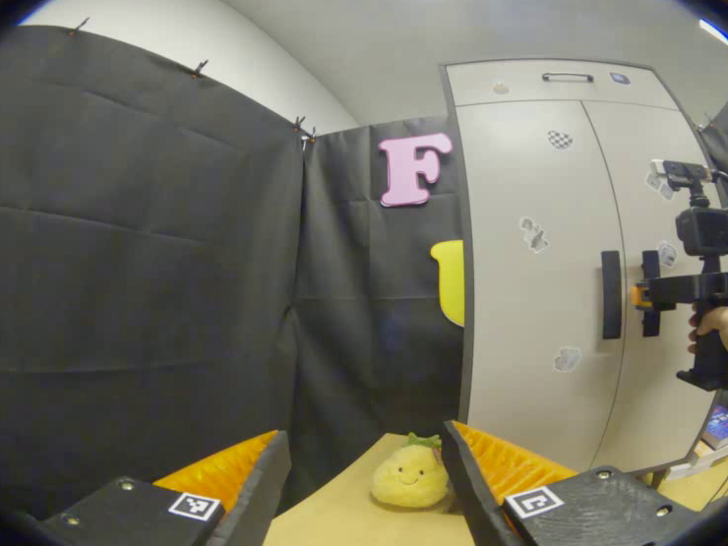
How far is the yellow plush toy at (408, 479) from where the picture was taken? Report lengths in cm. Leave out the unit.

53.0

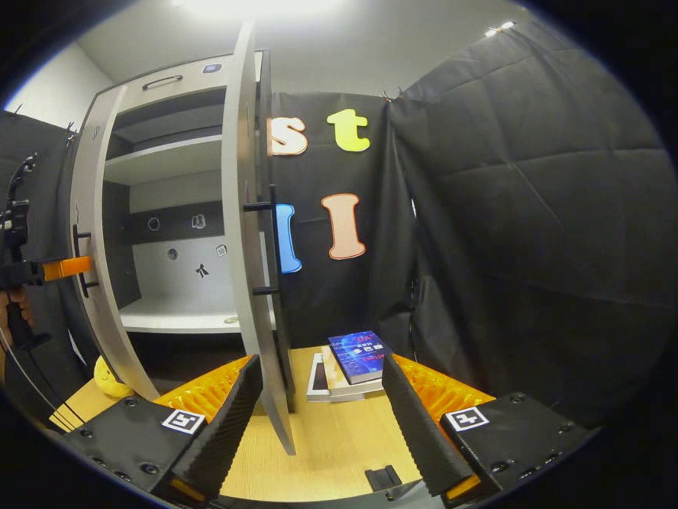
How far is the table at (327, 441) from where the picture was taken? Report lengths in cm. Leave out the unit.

42.3

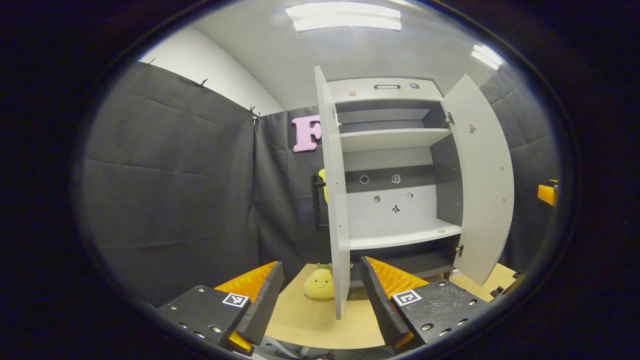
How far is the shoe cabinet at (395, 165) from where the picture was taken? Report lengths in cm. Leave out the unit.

70.4

